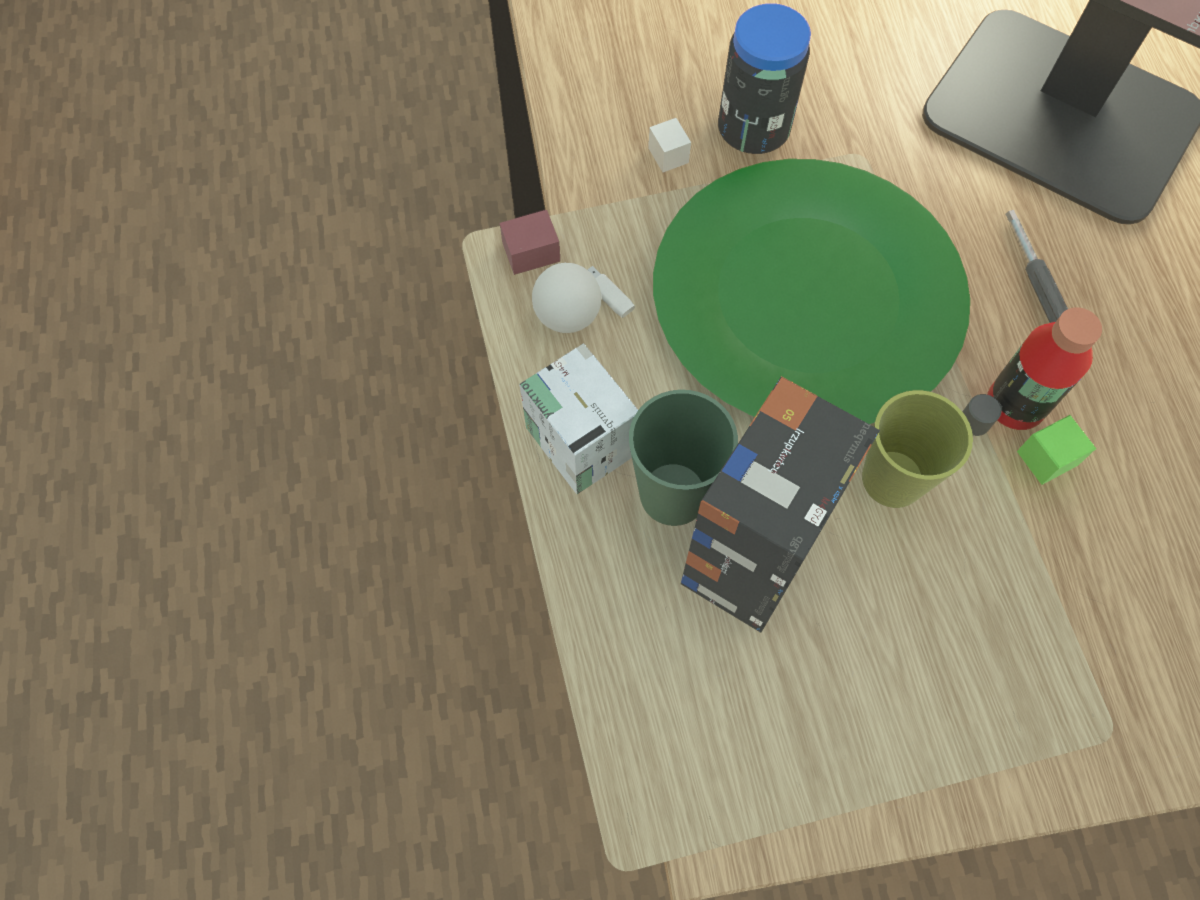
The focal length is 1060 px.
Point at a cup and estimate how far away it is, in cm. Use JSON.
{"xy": [679, 452], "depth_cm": 81.5}
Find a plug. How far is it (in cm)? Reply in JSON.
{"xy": [612, 294], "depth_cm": 88.9}
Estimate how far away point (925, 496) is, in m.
0.826
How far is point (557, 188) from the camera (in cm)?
94.3
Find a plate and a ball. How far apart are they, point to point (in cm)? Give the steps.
Plate: at (810, 287), depth ≈ 89.6 cm
Ball: at (566, 297), depth ≈ 83.5 cm
Difference across the image ≈ 20.6 cm
Depth difference = 89.6 - 83.5 = 6.1 cm
Distance = √(difference across the image² + depth difference²) = √(20.6² + 6.1²) = 21.5 cm
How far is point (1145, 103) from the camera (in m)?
0.969
